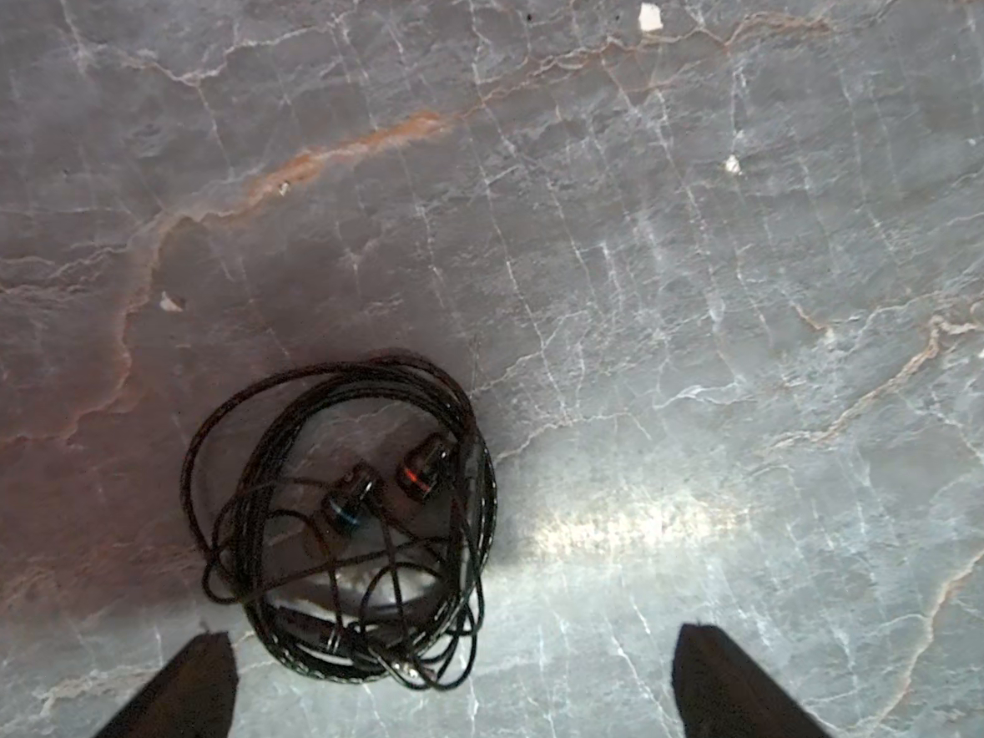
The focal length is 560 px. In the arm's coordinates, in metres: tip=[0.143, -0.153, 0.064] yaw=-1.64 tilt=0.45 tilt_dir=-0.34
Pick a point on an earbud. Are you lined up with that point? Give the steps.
Earbud: at (426, 462)
Going straight down, the gripper lands at: (431, 535)
Gap right in the image ≈ -0.001 m
Gap up in the image ≈ 0.019 m
Image right, in the arm's axes = (cos(yaw), sin(yaw)) = (cos(-1.64), sin(-1.64)) = (-0.069, -0.998)
Image up, in the arm's axes = (-sin(yaw), cos(yaw)) = (0.998, -0.069)
Move = gap right · image right + gap up · image up = -0.001 · (-0.069, -0.998) + 0.019 · (0.998, -0.069) = (0.019, 0.000) m
Goal = tip + move = (0.143, -0.153) + (0.019, 0.000) = (0.162, -0.153) m
Length of the move = √(0.019² + 0.000²) = 0.019 m
Lined up (within 0.02 m)? 0.019 < 0.02, so yes
